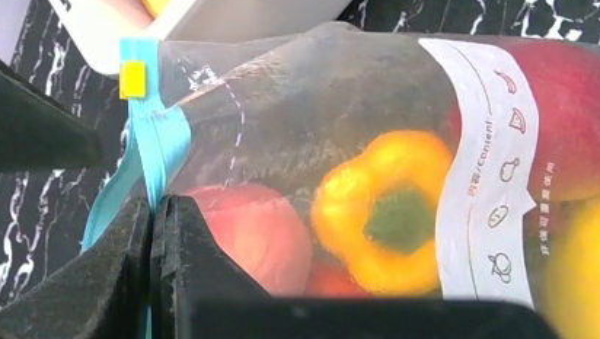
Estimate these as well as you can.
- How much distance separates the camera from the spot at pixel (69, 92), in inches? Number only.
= 24.3
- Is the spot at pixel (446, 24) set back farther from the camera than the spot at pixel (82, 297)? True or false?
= true
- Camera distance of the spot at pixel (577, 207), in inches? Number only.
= 10.5
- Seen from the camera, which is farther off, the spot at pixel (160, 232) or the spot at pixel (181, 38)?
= spot at pixel (181, 38)
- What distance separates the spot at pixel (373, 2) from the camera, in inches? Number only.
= 17.3
